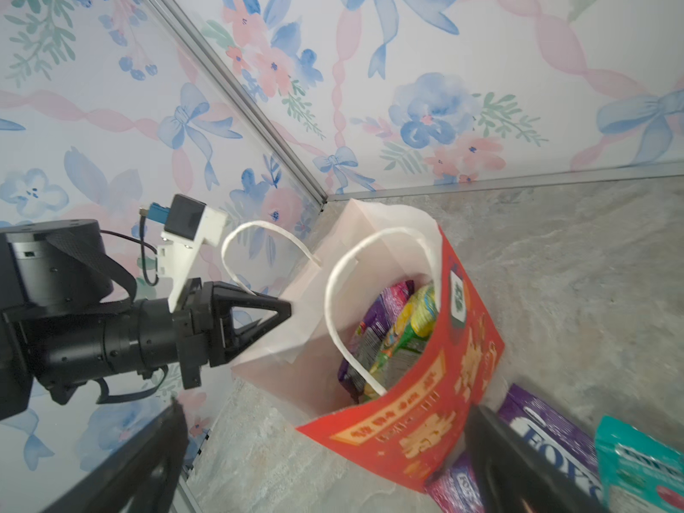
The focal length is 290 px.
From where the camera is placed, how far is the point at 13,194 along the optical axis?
413mm

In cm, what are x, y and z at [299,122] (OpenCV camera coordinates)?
(-10.6, -30.0, 68.3)

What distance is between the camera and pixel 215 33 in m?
0.574

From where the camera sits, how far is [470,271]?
0.489 meters

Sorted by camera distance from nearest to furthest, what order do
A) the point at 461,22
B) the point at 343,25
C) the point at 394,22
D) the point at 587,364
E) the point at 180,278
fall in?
the point at 180,278, the point at 587,364, the point at 461,22, the point at 394,22, the point at 343,25

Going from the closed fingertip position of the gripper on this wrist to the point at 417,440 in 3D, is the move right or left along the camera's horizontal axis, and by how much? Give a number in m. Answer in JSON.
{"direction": "right", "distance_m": 0.074}

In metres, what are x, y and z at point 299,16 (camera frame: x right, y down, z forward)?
(-0.073, -0.379, 0.482)

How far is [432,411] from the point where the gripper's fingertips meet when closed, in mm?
178

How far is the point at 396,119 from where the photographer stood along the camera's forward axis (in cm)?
56.8

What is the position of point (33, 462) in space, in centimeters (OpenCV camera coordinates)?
(-51.9, 32.6, 45.3)

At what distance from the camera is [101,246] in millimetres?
229

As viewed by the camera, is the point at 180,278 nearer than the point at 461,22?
Yes

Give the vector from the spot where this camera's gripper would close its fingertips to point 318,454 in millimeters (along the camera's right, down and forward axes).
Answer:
(-33, 250, 370)

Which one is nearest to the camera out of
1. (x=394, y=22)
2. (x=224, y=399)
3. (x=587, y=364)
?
(x=587, y=364)

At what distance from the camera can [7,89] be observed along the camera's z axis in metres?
0.405

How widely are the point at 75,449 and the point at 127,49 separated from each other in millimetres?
696

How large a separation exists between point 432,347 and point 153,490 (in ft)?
0.527

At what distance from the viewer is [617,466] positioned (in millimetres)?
275

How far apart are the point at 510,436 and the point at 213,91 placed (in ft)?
2.528

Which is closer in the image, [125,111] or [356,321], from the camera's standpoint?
[356,321]

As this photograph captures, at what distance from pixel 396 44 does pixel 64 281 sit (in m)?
0.508

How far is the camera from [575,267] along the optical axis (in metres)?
0.411

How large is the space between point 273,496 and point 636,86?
752mm

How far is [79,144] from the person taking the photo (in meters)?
0.472

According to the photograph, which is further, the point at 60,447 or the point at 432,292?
the point at 60,447

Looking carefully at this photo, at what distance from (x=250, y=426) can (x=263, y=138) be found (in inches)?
24.94

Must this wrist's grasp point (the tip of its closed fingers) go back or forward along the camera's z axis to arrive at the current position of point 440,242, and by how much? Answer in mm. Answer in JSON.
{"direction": "forward", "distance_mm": 130}
